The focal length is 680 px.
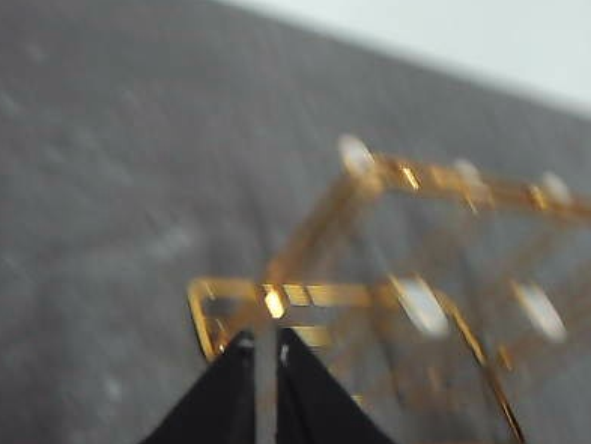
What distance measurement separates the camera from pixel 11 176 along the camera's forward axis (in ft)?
1.421

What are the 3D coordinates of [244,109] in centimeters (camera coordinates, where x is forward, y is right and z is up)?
(61.2, -4.6, 10.2)

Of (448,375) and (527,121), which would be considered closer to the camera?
(448,375)

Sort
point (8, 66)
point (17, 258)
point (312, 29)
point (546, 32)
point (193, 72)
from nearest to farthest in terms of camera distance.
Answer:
point (17, 258) < point (8, 66) < point (193, 72) < point (312, 29) < point (546, 32)

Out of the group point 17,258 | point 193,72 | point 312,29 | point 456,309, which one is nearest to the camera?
point 17,258

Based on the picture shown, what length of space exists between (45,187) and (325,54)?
0.415 meters

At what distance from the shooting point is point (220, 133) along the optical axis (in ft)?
1.878

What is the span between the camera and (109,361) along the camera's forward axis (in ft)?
1.255

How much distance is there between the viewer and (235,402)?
9.5 centimetres

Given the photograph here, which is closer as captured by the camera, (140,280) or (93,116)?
(140,280)

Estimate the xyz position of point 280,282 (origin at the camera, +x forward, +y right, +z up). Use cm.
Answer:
(35.9, -0.8, -3.1)

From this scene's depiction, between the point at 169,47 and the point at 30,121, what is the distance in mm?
188

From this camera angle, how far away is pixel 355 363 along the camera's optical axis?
47.3 cm

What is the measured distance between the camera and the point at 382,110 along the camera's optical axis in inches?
29.06

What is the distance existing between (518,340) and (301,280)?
0.201 m

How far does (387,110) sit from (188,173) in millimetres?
303

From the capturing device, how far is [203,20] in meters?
0.687

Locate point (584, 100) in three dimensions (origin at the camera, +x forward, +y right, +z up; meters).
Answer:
(0.993, 0.412, 0.175)

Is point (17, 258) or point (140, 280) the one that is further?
point (140, 280)

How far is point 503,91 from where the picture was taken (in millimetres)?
944

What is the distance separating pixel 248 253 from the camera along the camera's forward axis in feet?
1.618

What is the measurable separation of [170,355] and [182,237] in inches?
3.77

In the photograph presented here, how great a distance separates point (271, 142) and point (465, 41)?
387 mm
